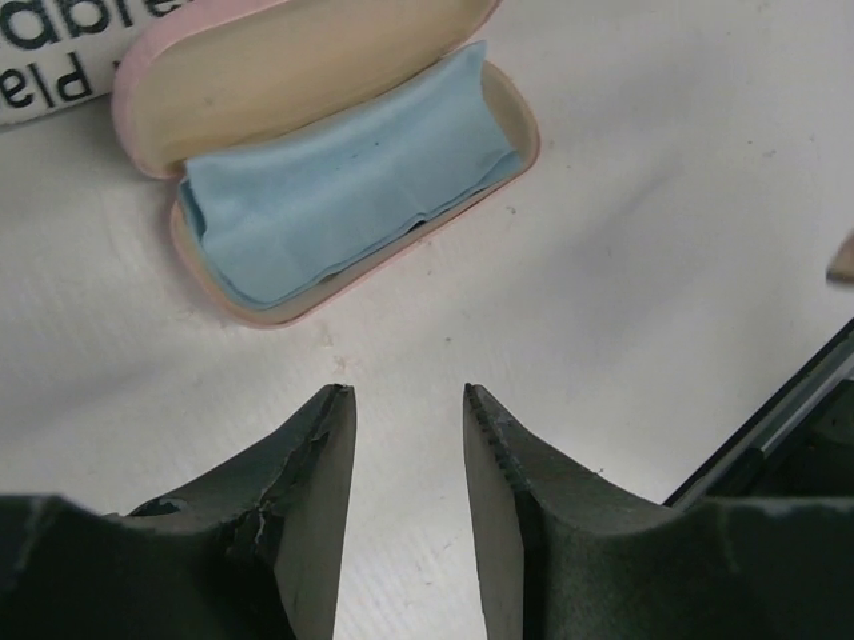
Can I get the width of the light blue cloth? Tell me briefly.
Around 2 in across.
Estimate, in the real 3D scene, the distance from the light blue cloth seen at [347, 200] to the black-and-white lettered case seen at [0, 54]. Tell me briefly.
About 5 in, straight-line.
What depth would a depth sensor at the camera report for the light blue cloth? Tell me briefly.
Depth: 9 in.
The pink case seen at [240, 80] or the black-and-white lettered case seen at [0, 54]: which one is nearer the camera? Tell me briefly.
The black-and-white lettered case, I think.
